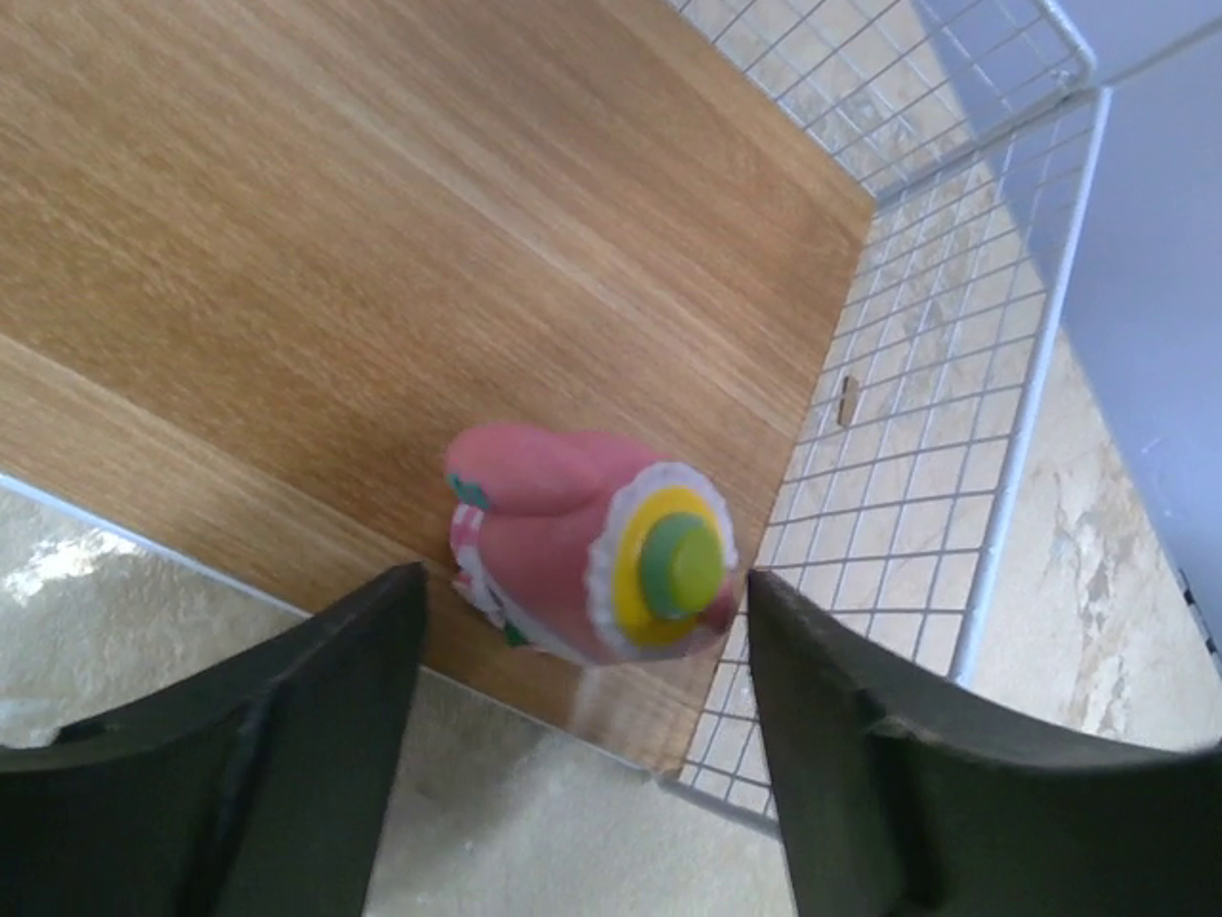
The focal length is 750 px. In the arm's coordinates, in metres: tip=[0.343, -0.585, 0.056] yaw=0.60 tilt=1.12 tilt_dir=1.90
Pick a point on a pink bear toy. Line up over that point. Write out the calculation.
Pink bear toy: at (592, 543)
Spot straight below the gripper: (582, 587)
Error right in the image: about -0.016 m
Error up in the image: about 0.005 m
Image right, in the arm's axes = (cos(yaw), sin(yaw)) = (cos(0.60), sin(0.60)) = (0.825, 0.565)
Image up, in the arm's axes = (-sin(yaw), cos(yaw)) = (-0.565, 0.825)
Move = error right * image right + error up * image up = -0.016 * (0.825, 0.565) + 0.005 * (-0.565, 0.825) = (-0.016, -0.005) m
Goal = tip + move = (0.343, -0.585) + (-0.016, -0.005) = (0.327, -0.590) m
Length of the move = sqrt((-0.016)^2 + (-0.005)^2) = 0.017 m
Lined up to begin with (within 0.02 m)? 0.017 < 0.02, so yes
